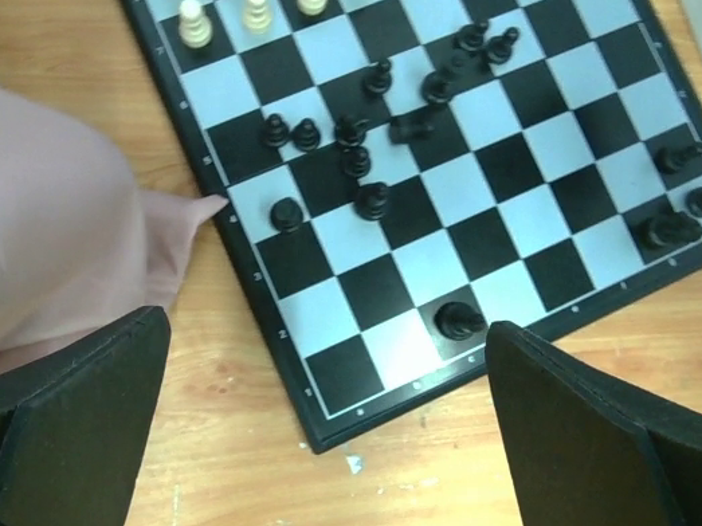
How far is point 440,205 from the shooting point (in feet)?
1.01

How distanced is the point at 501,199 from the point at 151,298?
189 millimetres

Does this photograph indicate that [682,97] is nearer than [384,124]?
No

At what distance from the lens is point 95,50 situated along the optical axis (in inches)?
12.13

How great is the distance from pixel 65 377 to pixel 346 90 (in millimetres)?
245

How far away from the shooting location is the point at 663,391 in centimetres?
33.5

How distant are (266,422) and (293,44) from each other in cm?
20.0

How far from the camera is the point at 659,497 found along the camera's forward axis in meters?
0.07

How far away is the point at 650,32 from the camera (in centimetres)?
33.8

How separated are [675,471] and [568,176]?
27.3 centimetres

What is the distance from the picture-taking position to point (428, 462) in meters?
0.31

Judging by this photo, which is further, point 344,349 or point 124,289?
point 344,349

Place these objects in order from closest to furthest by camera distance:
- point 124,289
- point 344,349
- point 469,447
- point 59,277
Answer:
point 59,277 < point 124,289 < point 344,349 < point 469,447

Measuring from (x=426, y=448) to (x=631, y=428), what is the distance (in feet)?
0.80

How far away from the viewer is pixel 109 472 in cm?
11.2

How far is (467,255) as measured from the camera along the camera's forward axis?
30.8 cm

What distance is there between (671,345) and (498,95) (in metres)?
0.17

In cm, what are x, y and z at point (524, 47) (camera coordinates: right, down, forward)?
(9.6, -12.0, 32.5)

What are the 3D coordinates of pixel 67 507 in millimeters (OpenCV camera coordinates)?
(-47, 41, 94)

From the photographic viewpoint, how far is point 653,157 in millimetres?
329

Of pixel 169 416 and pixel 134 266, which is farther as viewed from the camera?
pixel 169 416

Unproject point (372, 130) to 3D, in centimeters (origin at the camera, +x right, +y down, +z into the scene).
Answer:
(1.1, -7.0, 30.8)

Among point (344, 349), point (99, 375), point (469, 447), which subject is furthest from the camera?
point (469, 447)
